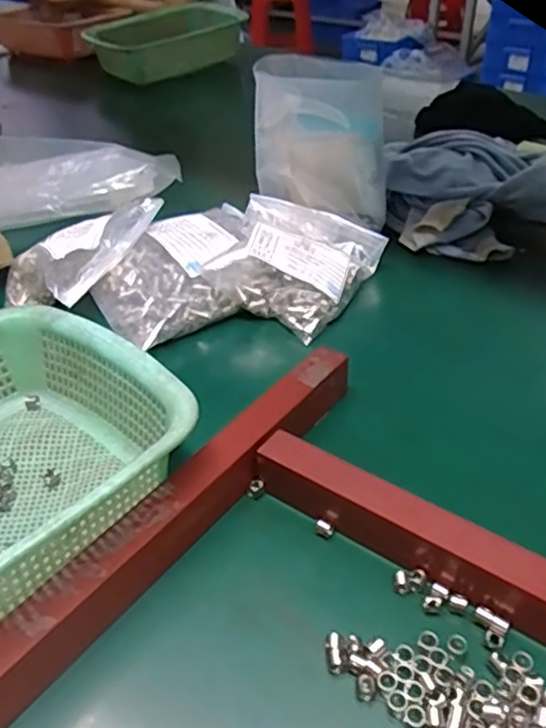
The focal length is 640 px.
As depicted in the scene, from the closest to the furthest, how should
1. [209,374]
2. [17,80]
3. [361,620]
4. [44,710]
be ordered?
[44,710], [361,620], [209,374], [17,80]

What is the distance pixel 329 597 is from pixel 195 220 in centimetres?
42.1

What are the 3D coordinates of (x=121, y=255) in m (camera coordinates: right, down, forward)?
(-0.148, -0.106, 0.630)

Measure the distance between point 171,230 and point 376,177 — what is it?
8.14 inches

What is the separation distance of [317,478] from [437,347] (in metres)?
0.248

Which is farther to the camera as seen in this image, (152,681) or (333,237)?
(333,237)

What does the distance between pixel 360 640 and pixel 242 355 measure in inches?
12.37

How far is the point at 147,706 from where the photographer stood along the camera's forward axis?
0.323 m

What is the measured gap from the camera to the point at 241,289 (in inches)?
23.40

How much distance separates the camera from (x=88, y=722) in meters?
0.316

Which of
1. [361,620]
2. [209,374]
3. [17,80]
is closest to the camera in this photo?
[361,620]

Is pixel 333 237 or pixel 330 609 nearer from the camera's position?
pixel 330 609

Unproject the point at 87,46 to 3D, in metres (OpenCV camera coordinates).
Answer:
(-0.370, -0.632, 1.291)

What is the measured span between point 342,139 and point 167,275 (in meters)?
0.204

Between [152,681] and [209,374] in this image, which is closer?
[152,681]

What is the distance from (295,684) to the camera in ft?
1.089

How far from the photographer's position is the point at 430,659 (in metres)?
0.335

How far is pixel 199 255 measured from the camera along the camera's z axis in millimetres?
620

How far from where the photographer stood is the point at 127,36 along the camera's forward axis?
1230mm

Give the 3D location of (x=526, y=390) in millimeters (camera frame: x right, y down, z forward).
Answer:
(228, 23, 579)

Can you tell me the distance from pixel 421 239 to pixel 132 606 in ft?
1.549

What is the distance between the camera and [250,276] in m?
0.607

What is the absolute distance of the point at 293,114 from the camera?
0.599 m
